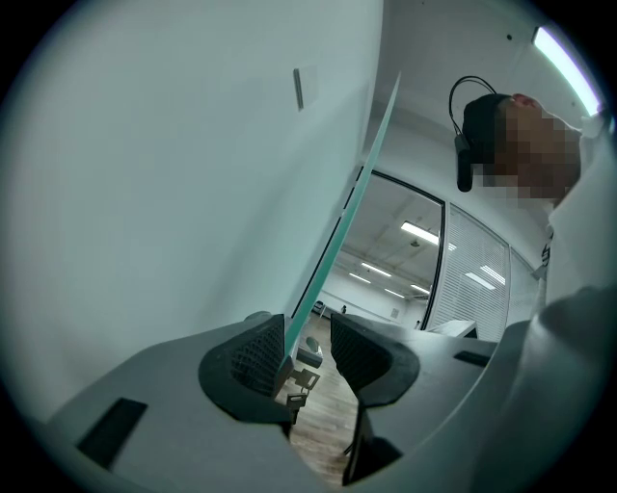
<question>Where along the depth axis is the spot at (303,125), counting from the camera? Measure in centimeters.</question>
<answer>The spot at (303,125) lies at roughly 26.9 centimeters from the camera.</answer>
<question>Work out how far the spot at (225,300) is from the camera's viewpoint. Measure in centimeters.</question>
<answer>The spot at (225,300) lies at roughly 26.7 centimeters from the camera.</answer>
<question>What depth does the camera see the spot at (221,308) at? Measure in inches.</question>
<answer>Looking through the camera, the spot at (221,308) is about 10.3 inches away.</answer>
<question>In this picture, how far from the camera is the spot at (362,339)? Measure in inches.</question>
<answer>Relative to the camera, the spot at (362,339) sits at a depth of 2.4 inches.</answer>
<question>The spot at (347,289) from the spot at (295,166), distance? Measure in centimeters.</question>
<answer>Measured in 3D, the distance from the spot at (347,289) to the spot at (295,166) is 536.6 centimeters.</answer>
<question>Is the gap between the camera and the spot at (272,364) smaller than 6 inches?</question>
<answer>Yep</answer>
